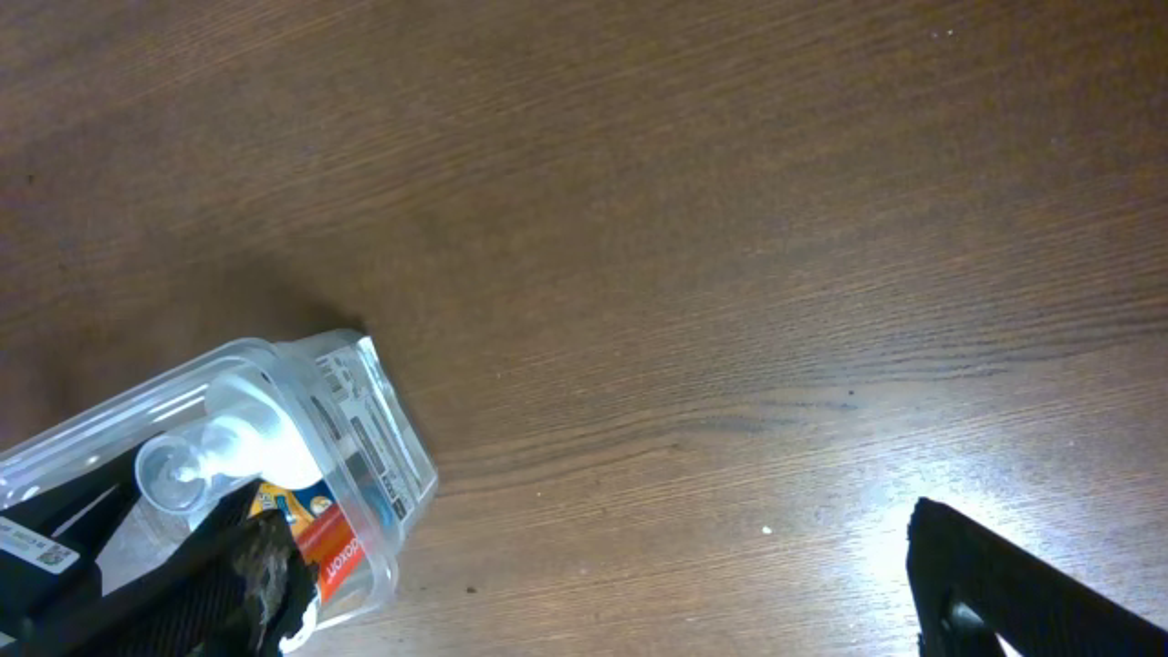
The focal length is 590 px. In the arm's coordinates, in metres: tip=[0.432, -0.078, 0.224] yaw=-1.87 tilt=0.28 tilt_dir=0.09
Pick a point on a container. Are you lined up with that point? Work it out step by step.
Container: at (325, 407)
Going straight down, the gripper lands at: (627, 322)
Offset right in the picture ≈ -0.131 m
Offset up in the picture ≈ -0.030 m
Picture right, in the arm's axes = (cos(yaw), sin(yaw)) = (cos(-1.87), sin(-1.87)) = (-0.295, -0.956)
Picture up, in the arm's axes = (-sin(yaw), cos(yaw)) = (0.956, -0.295)
Move = offset right · picture right + offset up · picture up = -0.131 · (-0.295, -0.956) + (-0.030) · (0.956, -0.295) = (0.010, 0.134) m
Goal = tip + move = (0.432, -0.078) + (0.010, 0.134) = (0.442, 0.056) m
Length of the move = √(0.010² + 0.134²) = 0.134 m
Lined up (within 0.02 m)? 0.134 ≥ 0.02, so no
